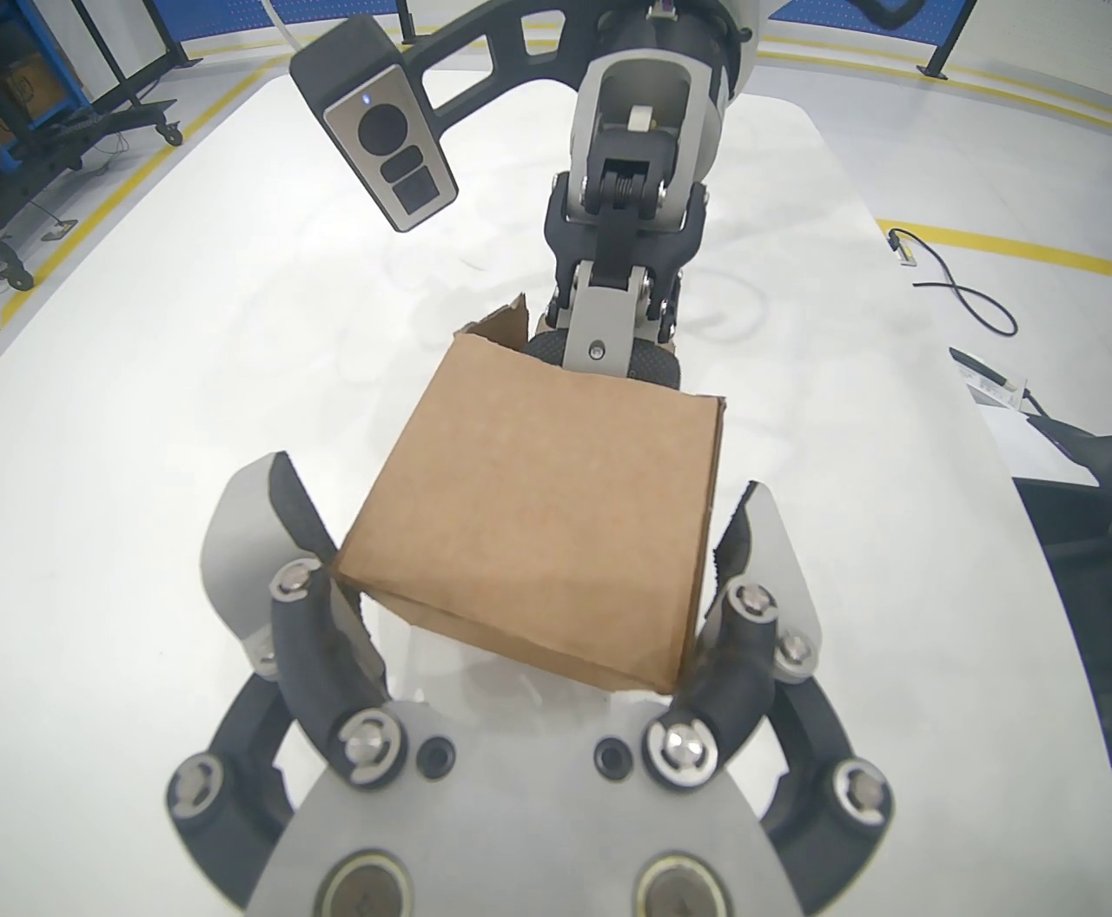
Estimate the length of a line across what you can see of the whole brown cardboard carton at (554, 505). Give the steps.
Real size ≈ 8.1 cm
Edges: (404, 428), (701, 581)
Apparent size = √((701 − 404)² + (581 − 428)²) = 334 px
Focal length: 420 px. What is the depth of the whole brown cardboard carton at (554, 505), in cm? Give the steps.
Depth = focal length × real size ÷ apparent size = 420 × 8.1 ÷ 334 = 10.2 cm
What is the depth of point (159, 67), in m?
2.233
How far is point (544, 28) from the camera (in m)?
2.147
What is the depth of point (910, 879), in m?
0.120
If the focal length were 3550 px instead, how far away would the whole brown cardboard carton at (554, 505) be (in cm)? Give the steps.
Depth = focal length × real size ÷ apparent size = 3550 × 8.1 ÷ 334 = 86.1 cm
